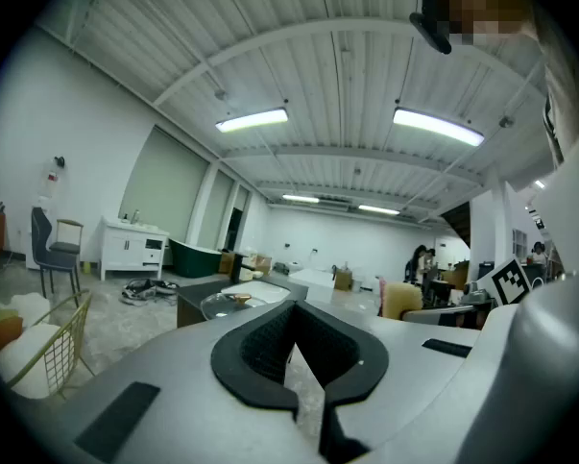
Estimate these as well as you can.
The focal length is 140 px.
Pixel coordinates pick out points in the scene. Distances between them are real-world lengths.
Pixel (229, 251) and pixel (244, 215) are one hundred seventy-five centimetres apart.
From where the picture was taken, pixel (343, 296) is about three hundred eighty-four centimetres away.
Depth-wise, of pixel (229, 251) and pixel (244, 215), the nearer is pixel (229, 251).
